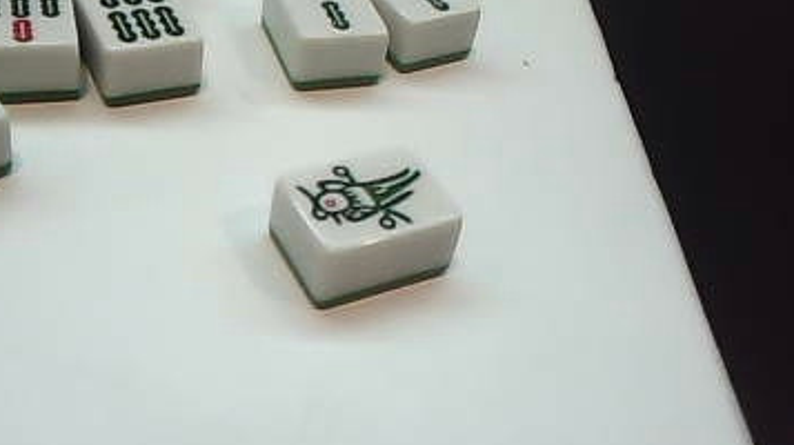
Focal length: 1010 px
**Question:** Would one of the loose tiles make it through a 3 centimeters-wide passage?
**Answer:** No.

